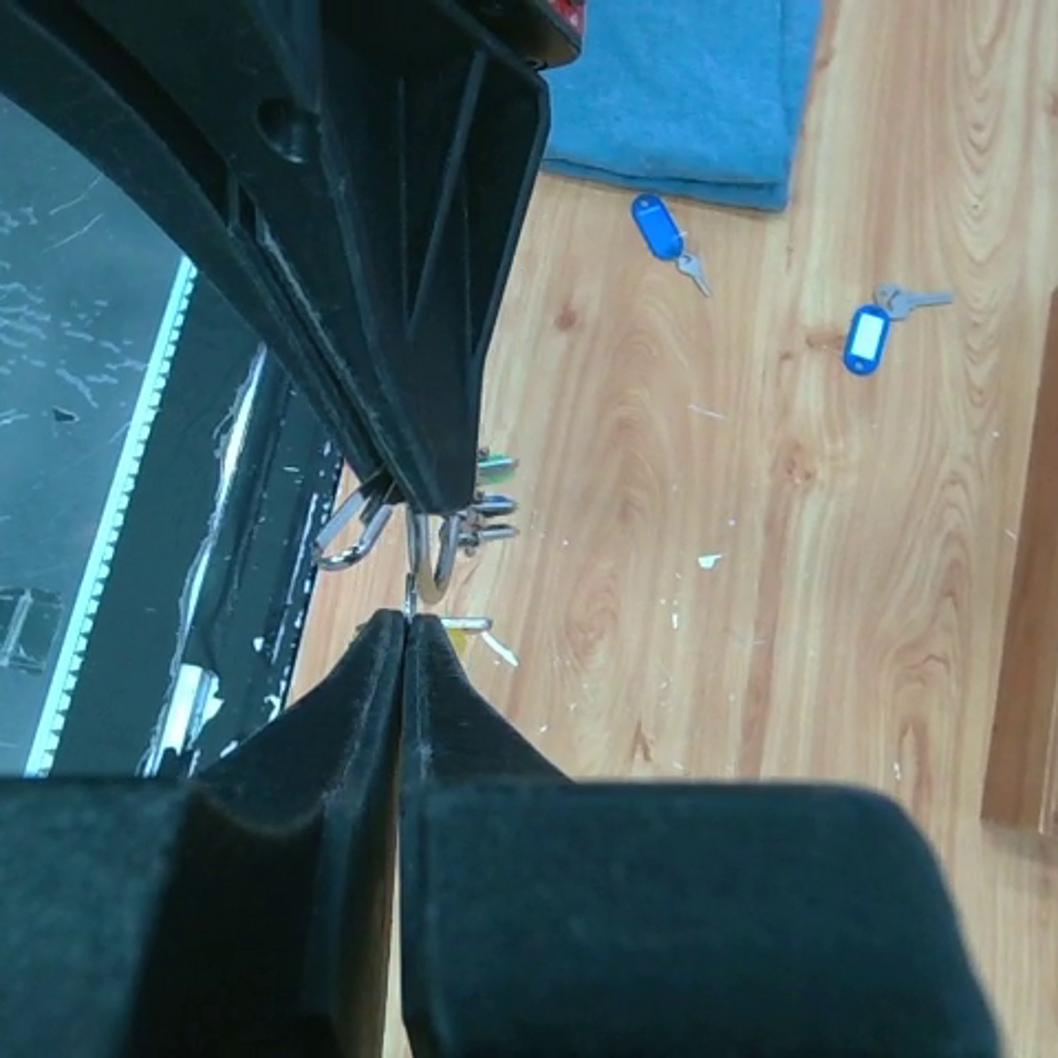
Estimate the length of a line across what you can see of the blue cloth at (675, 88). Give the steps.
Real span ≈ 16.0 cm
Opposite edges: (559, 72), (803, 107)
Apparent span = √((803 − 559)² + (107 − 72)²) = 246 px
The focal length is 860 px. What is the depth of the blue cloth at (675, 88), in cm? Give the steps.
Depth = focal length × real span ÷ apparent span = 860 × 16.0 ÷ 246 = 55.9 cm
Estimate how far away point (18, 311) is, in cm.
52.9
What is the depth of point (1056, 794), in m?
0.444
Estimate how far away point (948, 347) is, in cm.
55.0
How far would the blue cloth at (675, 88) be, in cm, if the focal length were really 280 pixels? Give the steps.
Depth = focal length × real span ÷ apparent span = 280 × 16.0 ÷ 246 = 18.2 cm
